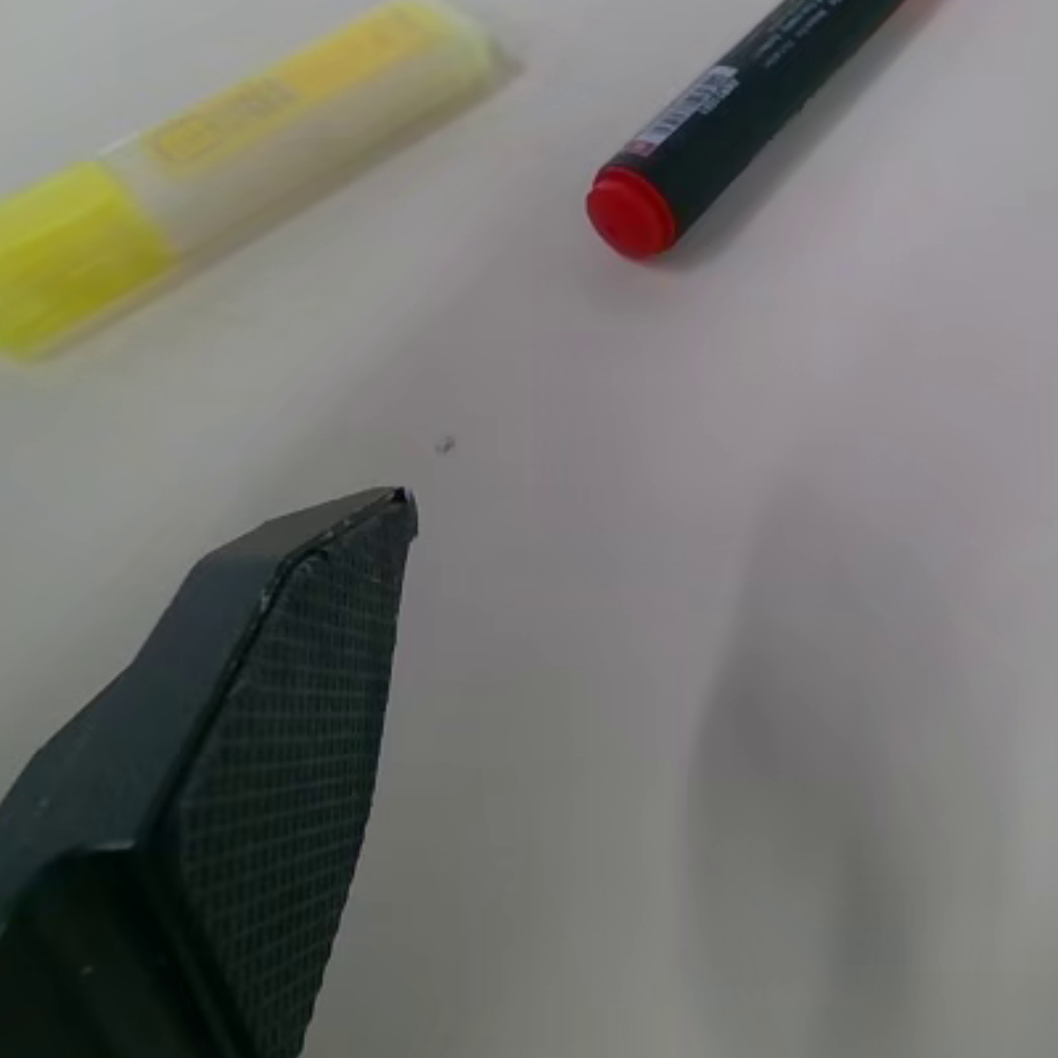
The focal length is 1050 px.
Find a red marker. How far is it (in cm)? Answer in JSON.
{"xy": [771, 67], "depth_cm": 20.4}
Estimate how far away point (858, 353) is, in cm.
17.8
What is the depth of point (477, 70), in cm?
22.0
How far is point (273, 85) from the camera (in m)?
0.200
